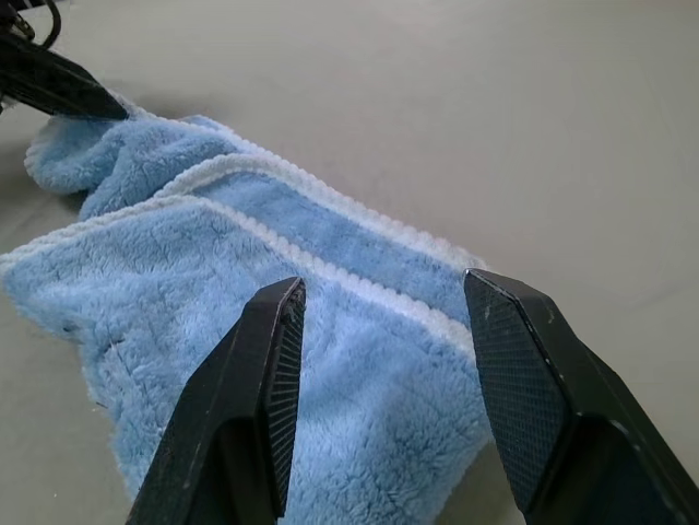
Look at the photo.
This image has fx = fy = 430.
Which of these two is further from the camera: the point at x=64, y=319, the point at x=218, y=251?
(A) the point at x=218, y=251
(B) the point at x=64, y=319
(A)
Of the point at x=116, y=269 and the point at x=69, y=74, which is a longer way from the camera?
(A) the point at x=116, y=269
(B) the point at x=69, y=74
(B)
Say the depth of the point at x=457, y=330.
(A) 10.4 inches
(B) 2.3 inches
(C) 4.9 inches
(C)
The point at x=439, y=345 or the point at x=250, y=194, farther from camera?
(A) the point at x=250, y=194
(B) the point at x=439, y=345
(A)
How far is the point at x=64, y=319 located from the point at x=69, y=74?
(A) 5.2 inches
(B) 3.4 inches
(A)
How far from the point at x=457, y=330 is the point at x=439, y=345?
0.3 inches
